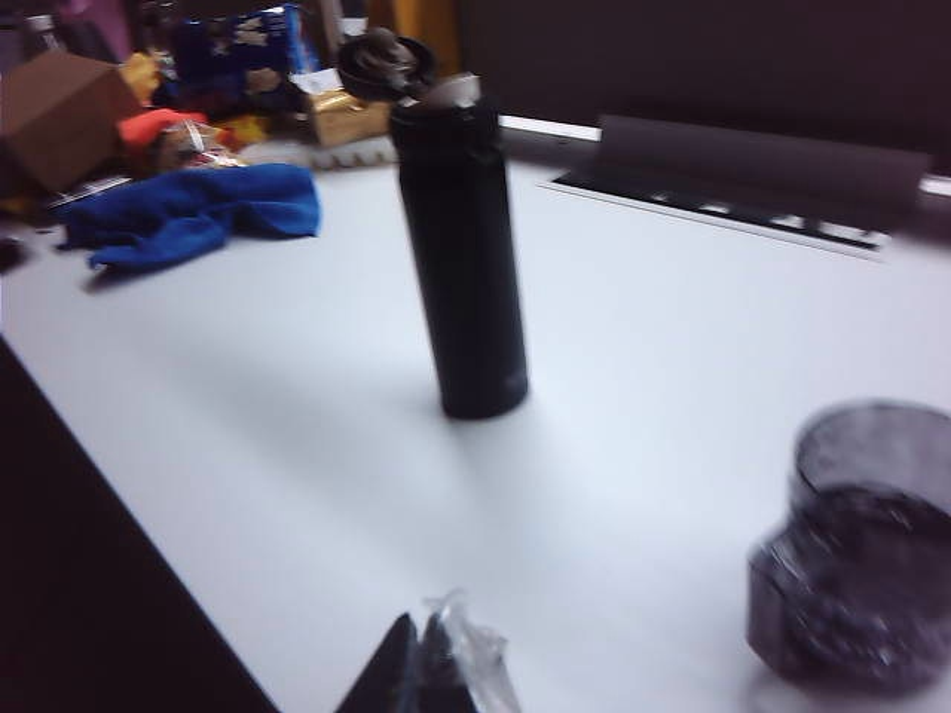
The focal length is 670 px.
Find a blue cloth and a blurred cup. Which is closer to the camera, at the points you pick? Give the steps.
Blue cloth: pixel (195, 210), depth ≈ 82.1 cm
Blurred cup: pixel (855, 550), depth ≈ 23.4 cm
Depths: 23.4 < 82.1
Closer: blurred cup
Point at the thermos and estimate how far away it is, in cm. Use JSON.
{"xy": [462, 245], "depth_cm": 38.2}
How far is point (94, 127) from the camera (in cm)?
90.9
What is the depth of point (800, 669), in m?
0.280
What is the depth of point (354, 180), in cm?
90.6
